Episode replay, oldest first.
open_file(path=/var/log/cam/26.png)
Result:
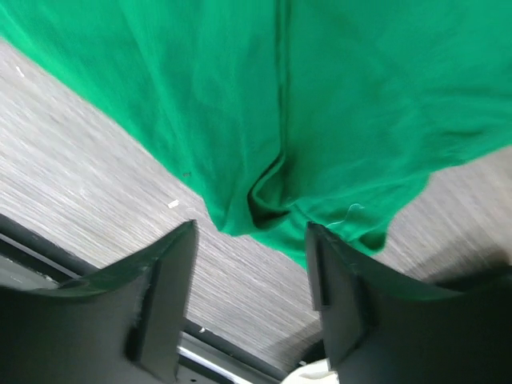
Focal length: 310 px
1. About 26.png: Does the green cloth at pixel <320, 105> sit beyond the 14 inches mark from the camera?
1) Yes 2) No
2) No
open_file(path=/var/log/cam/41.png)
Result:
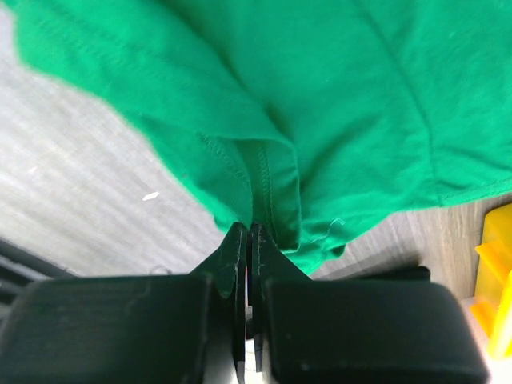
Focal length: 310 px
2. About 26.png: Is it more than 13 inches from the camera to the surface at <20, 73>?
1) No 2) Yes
1) No
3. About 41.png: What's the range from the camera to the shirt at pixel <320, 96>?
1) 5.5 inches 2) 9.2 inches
1) 5.5 inches
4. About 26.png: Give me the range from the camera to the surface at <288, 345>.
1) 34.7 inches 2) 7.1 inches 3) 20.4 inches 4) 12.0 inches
4) 12.0 inches
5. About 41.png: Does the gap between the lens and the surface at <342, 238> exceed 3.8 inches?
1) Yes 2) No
1) Yes
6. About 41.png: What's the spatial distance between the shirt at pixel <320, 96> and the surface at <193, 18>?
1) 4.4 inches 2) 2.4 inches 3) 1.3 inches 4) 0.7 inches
2) 2.4 inches
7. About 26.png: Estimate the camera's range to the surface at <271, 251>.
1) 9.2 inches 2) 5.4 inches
1) 9.2 inches
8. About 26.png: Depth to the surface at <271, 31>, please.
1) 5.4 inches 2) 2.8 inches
1) 5.4 inches
